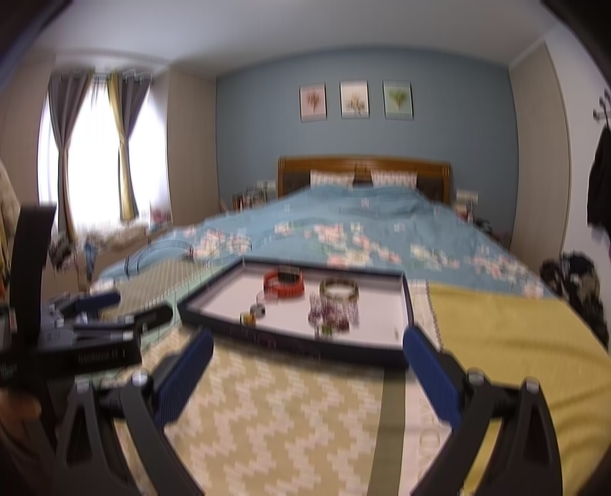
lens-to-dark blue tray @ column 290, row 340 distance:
9.2 inches
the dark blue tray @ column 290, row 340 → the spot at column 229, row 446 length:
4.9 inches
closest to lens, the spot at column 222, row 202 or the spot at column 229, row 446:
The spot at column 229, row 446
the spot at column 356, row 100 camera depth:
76.4 inches
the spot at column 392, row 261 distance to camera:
26.6 inches
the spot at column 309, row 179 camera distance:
91.4 inches
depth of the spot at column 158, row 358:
8.7 inches
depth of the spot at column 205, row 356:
3.8 inches
